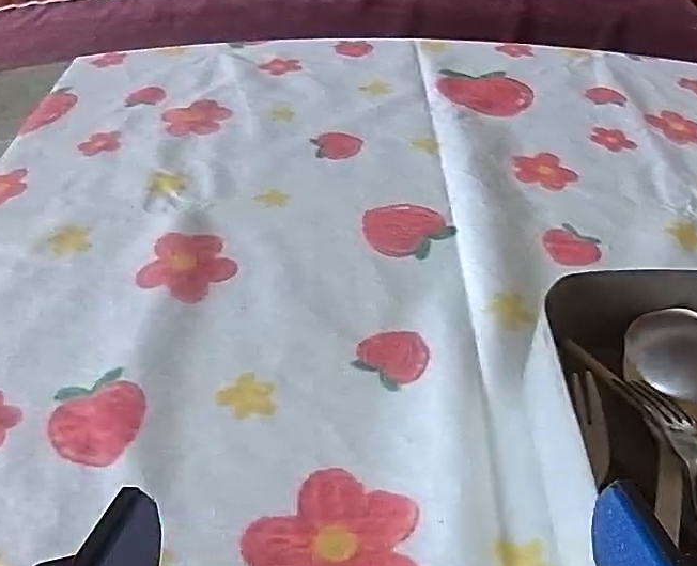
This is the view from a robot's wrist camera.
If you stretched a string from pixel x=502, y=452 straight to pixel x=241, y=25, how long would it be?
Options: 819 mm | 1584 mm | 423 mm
819 mm
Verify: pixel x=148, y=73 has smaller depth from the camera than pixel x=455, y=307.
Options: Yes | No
No
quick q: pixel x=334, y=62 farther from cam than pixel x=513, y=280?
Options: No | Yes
Yes
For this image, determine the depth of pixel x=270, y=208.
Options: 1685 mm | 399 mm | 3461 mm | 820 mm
399 mm
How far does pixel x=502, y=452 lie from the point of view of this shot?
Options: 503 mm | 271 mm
271 mm
